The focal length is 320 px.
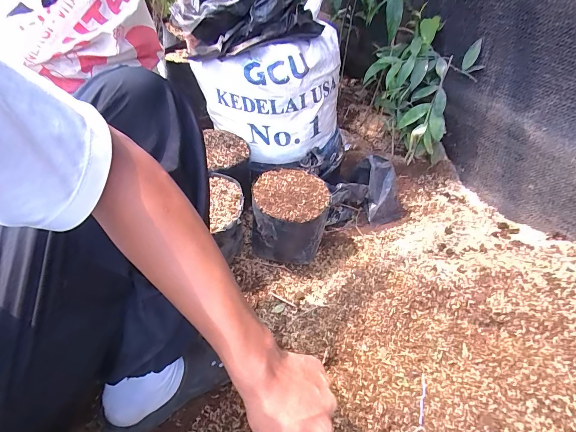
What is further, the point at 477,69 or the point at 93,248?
the point at 477,69

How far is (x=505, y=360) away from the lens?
494 millimetres

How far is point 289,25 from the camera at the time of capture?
0.73 m

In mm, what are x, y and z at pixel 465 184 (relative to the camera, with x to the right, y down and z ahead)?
(521, -92, 940)

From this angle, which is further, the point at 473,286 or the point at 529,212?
the point at 529,212

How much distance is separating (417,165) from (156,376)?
34.23 inches

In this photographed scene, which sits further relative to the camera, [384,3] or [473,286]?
[384,3]

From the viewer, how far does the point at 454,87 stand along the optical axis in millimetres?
877

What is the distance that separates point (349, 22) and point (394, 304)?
1008mm

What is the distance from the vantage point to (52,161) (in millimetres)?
228

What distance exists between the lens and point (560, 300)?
1.711 feet

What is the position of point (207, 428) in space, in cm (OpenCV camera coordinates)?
(-12.5, 33.0, 49.6)

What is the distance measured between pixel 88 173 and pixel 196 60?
2.106ft

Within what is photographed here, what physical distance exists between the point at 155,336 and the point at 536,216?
2.833 ft

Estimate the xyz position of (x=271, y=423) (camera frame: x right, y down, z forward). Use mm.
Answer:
(-16, 195, 301)

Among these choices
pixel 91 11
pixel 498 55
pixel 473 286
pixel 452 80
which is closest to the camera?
pixel 473 286

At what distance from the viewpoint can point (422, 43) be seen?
84.4cm

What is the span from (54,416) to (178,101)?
20.17 inches

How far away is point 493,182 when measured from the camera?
860 mm

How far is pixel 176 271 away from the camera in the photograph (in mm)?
294

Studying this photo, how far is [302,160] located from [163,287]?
1.841 ft

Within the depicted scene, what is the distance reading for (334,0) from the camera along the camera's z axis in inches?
46.00

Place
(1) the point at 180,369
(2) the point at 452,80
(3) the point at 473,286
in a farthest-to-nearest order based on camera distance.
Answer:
(2) the point at 452,80 → (3) the point at 473,286 → (1) the point at 180,369
